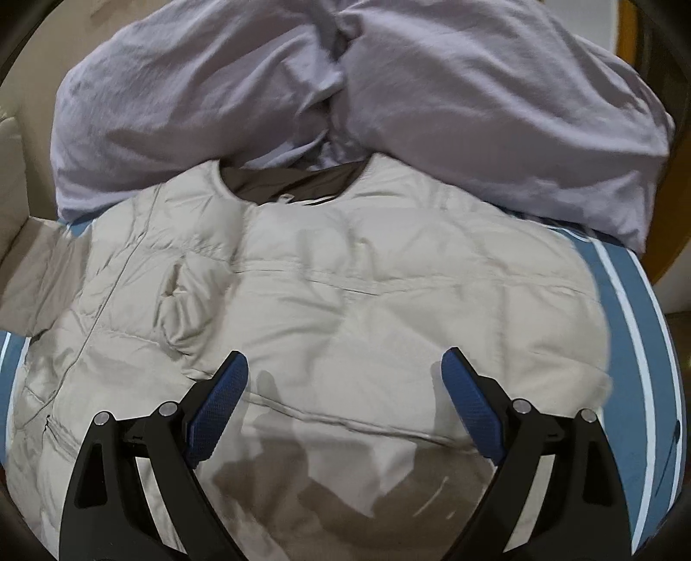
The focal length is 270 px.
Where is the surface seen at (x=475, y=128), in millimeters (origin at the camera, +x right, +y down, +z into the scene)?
(129, -151, 209)

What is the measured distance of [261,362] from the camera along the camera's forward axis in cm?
14.5

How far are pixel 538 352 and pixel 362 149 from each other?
0.893ft

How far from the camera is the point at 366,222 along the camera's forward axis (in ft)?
0.692

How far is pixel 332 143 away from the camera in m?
0.294

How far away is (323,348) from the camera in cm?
15.2

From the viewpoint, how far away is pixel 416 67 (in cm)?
18.7

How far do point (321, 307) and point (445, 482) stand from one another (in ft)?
0.416

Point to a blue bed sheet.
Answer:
[622, 311]

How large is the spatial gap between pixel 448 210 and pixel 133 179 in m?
0.409

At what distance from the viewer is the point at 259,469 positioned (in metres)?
0.096

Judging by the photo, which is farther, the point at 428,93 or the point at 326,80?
the point at 326,80

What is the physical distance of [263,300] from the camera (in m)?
0.173

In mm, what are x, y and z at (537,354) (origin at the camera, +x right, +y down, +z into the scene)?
(97, 37, 104)

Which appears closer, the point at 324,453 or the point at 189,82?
the point at 324,453

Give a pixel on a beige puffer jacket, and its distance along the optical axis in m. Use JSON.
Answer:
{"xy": [346, 294], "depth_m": 0.180}

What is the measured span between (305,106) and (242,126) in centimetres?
7.6

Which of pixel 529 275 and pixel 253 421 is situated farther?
pixel 529 275

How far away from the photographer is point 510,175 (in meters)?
0.240
